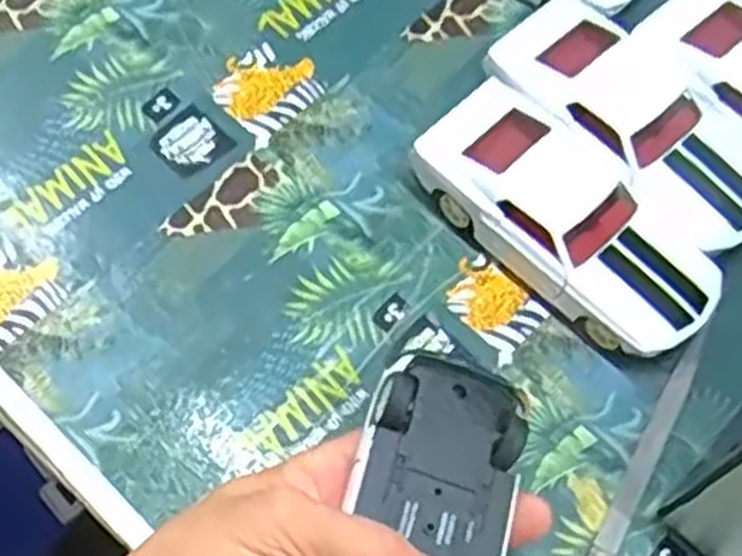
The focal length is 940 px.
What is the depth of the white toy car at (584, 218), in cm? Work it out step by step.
Edges: (442, 117), (698, 332)
True size ~ 13.3 cm
Apparent size = sqrt((698 - 442)**2 + (332 - 117)**2) = 334 px
Depth = focal length * true size / apparent size = 940 * 13.3 / 334 = 37.4 cm
